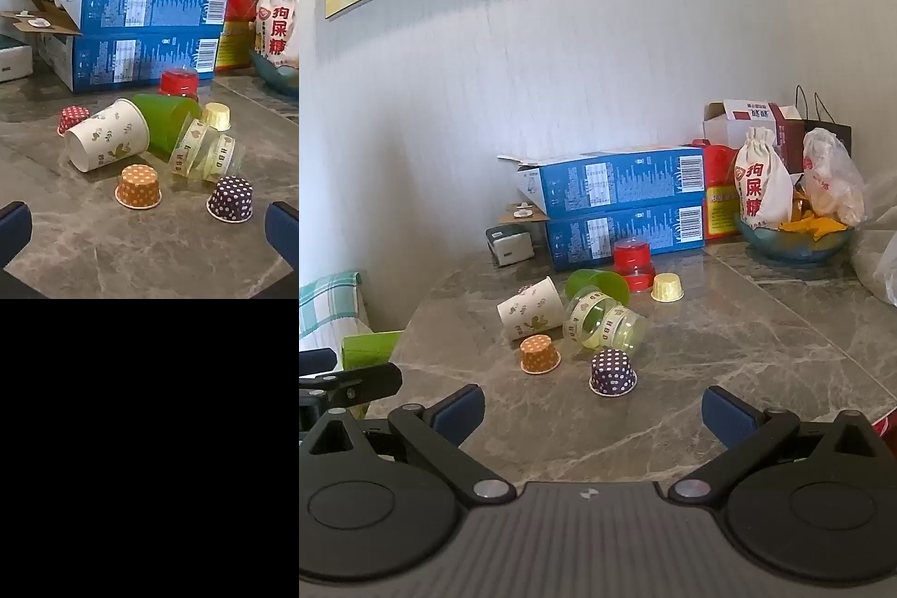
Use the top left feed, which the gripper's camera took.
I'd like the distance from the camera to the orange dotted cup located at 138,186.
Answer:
14.3 in
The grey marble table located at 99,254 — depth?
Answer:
12.2 in
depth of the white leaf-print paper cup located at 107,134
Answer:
16.0 in
